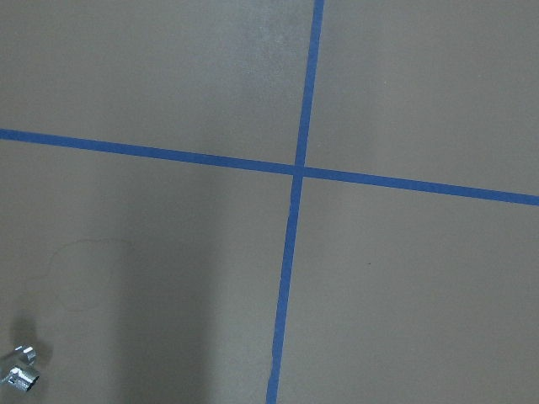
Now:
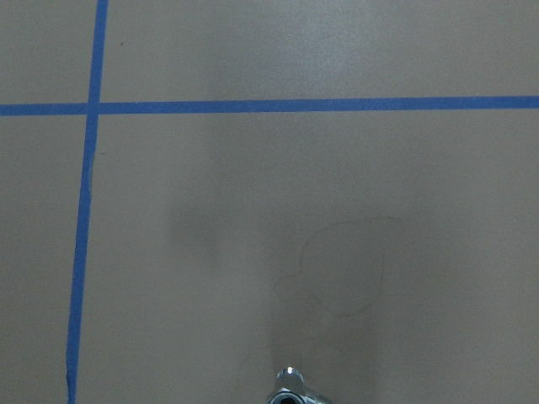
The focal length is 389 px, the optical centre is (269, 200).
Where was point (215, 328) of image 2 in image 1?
out of view
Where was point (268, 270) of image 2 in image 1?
[21, 271]
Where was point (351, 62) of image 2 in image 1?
[113, 113]
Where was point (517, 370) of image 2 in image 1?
[194, 362]
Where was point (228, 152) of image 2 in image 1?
[3, 173]
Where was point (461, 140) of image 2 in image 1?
[186, 187]
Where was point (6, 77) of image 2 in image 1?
out of view
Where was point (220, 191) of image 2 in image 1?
out of view
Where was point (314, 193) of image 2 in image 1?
[67, 214]
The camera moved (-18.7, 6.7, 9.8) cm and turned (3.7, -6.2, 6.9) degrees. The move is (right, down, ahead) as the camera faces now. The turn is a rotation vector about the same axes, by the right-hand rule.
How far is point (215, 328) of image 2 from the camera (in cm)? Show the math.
Same point in image 1: out of view, so can't triangulate
Depth ≈ 29.3 cm
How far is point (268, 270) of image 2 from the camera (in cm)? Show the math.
Same point in image 1: (21, 271)
Lens distortion: small
Without the rotation = (21, 271) rotated by (-3.7, 6.2, -6.9) degrees = (84, 318)
Disparity in x = 84 - 268 = -184 px
Pixels from centre = 84 - 269 = -185 px
Depth = (focal length · move right - pixels from centre · move ahead) / disparity = (389 · (-18.7) - (-185) · 9.8) / (-184) = (-7274.3 - (-1813)) / (-184) = -5461.3 / (-184) = 29.7 cm
